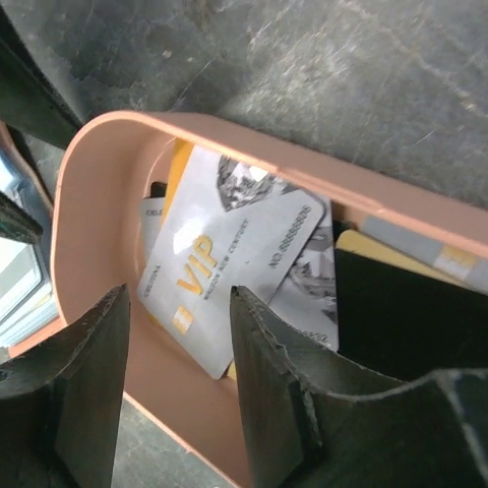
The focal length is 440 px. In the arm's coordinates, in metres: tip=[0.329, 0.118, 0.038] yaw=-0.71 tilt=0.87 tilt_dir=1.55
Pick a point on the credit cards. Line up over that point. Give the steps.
Credit cards: at (233, 264)
Spot straight below the gripper: (214, 277)
Offset right in the picture: about 0.008 m
Offset up in the picture: about 0.007 m
Picture right, in the arm's axes = (cos(yaw), sin(yaw)) = (cos(-0.71), sin(-0.71)) = (0.758, -0.652)
Picture up, in the arm's axes = (-sin(yaw), cos(yaw)) = (0.652, 0.758)
Move = offset right * picture right + offset up * picture up = 0.008 * (0.758, -0.652) + 0.007 * (0.652, 0.758) = (0.011, 0.000) m
Target = tip + move = (0.329, 0.118) + (0.011, 0.000) = (0.340, 0.118) m
Distance to move = sqrt(0.011^2 + 0.000^2) = 0.011 m
Lined up before moving (within 0.02 m)? 0.011 < 0.02, so yes
